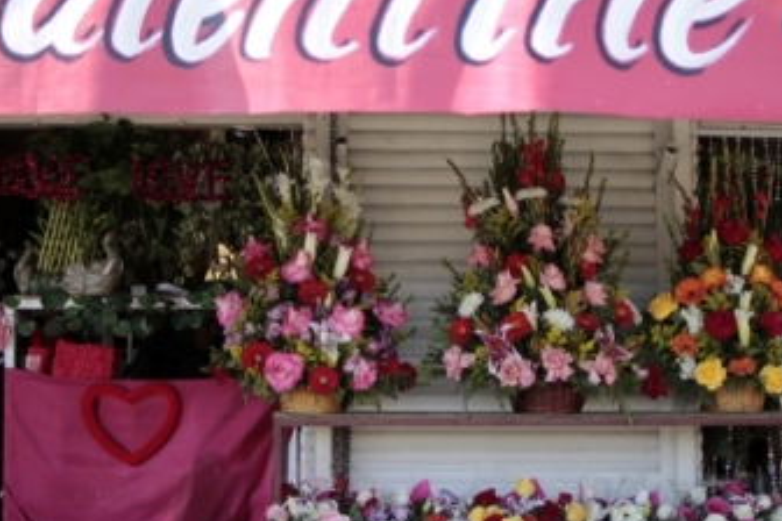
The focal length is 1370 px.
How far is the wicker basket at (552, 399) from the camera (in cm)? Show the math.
Edges: (513, 399), (584, 399)
Actual size ≈ 28.4 cm
Apparent size = 584 - 513 = 71 px
Depth = focal length * actual size / apparent size = 1370 * 28.4 / 71 = 548.0 cm
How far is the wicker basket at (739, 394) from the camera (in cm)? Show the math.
Edges: (713, 396), (765, 396)
Actual size ≈ 21.1 cm
Apparent size = 765 - 713 = 52 px
Depth = focal length * actual size / apparent size = 1370 * 21.1 / 52 = 555.9 cm
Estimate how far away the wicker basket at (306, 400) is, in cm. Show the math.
Edges: (279, 399), (340, 401)
Actual size ≈ 24.3 cm
Apparent size = sqrt((340 - 279)^2 + (401 - 399)^2) = 61 px
Depth = focal length * actual size / apparent size = 1370 * 24.3 / 61 = 545.8 cm
